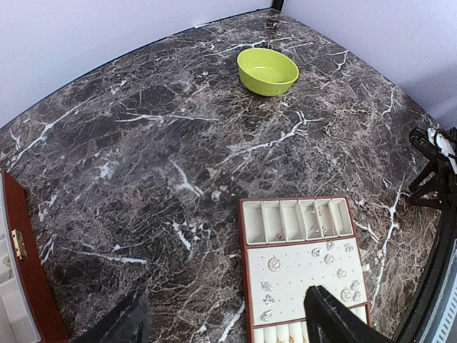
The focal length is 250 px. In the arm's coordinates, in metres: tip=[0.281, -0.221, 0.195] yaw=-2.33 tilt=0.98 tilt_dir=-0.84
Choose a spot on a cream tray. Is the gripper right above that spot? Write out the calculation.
Cream tray: pixel (300, 244)
Spot straight below the gripper: (207, 307)
Gap right in the picture ≈ 0.109 m
Gap up in the picture ≈ 0.069 m
Picture right, in the arm's axes = (cos(yaw), sin(yaw)) = (cos(-2.33), sin(-2.33)) = (-0.688, -0.725)
Picture up, in the arm's axes = (-sin(yaw), cos(yaw)) = (0.725, -0.688)
Move = gap right × picture right + gap up × picture up = 0.109 × (-0.688, -0.725) + 0.069 × (0.725, -0.688) = (-0.025, -0.126) m
Target = tip + move = (0.281, -0.221) + (-0.025, -0.126) = (0.256, -0.347) m
Distance to move = √((-0.025)² + (-0.126)²) = 0.128 m
Lined up (within 0.02 m)? 0.128 ≥ 0.02, so no
